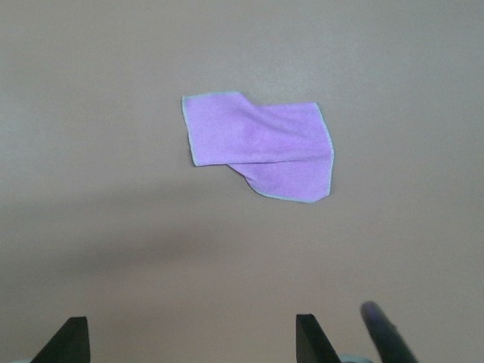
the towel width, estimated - 136 mm
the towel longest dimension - 251 mm
